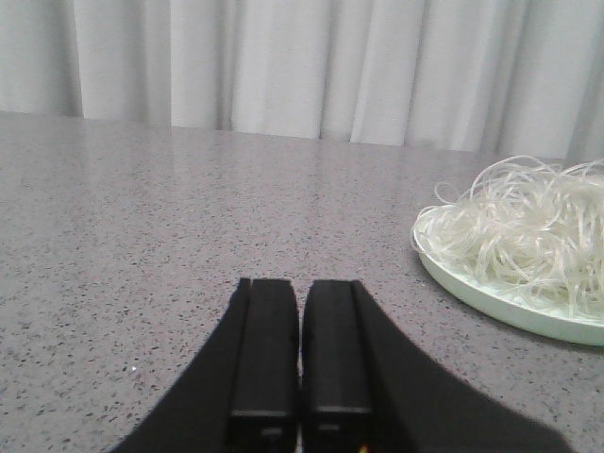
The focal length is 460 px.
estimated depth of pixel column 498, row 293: 11.3 in
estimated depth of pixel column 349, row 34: 26.6 in
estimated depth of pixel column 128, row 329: 10.0 in
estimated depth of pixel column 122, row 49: 27.8 in
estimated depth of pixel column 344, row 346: 3.6 in
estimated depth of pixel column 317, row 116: 27.9 in
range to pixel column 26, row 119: 27.5 in
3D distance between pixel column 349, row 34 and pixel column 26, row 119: 19.5 in
